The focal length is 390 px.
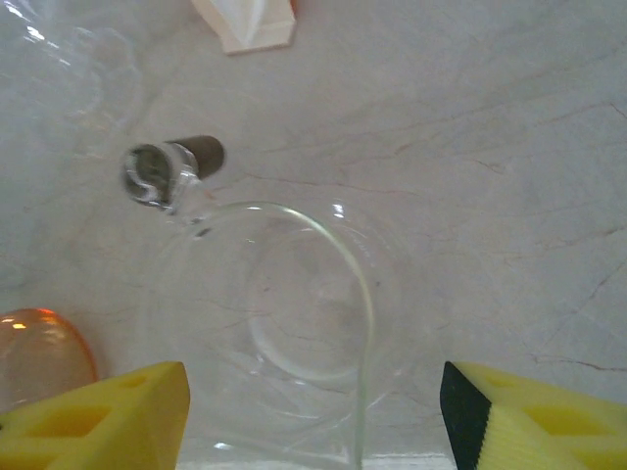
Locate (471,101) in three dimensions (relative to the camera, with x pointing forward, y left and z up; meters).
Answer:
(0.217, -0.092, 0.077)

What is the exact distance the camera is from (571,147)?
203mm

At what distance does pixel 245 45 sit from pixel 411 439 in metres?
0.256

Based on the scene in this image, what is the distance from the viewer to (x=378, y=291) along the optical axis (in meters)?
0.217

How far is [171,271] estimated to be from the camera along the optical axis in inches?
9.70

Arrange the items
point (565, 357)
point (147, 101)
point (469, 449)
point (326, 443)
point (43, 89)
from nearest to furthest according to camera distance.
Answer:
point (469, 449) → point (565, 357) → point (326, 443) → point (147, 101) → point (43, 89)

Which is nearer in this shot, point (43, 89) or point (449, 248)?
point (449, 248)

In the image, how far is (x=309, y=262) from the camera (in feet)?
0.745

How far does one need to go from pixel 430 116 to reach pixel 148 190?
0.534 ft

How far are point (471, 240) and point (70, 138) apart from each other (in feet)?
0.918

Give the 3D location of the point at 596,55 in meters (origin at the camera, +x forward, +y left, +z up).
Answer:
(0.205, -0.154, 0.097)

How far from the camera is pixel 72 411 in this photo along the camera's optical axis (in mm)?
70

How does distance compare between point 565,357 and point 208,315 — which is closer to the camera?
point 565,357

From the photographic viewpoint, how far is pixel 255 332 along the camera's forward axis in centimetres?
23.0

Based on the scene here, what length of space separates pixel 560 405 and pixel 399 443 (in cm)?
15.8

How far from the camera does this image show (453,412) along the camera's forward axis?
0.087 m

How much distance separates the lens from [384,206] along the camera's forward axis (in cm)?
22.1
